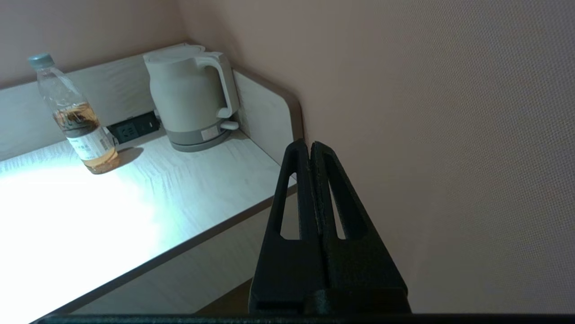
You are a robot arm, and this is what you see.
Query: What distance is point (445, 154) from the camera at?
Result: Approx. 26.1 cm
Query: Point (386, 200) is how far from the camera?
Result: Approx. 36.5 cm
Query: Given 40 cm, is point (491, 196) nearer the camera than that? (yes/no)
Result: Yes
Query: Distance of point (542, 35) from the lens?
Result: Approx. 17.1 cm
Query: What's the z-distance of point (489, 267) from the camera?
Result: Approx. 27.5 cm
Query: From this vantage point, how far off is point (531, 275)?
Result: Approx. 24.1 cm
